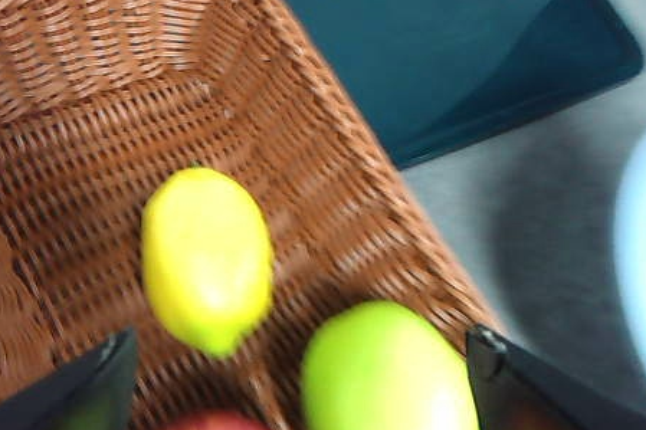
Could a parallel gripper set to 5in close around the yellow lemon at pixel (207, 256)? Format: JSON
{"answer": true}

Hey, which is nearer the camera, the brown wicker basket at pixel (49, 58) or the yellow lemon at pixel (207, 256)? Format: JSON
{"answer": "yellow lemon"}

Roughly how long would you say the yellow lemon at pixel (207, 256) is? Give it in inches. Format: JSON
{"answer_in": 3.1}

I need the actual distance from the yellow lemon at pixel (207, 256) to the brown wicker basket at pixel (49, 58), not the on-screen one. Give it in inches. Format: JSON
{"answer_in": 5.3}

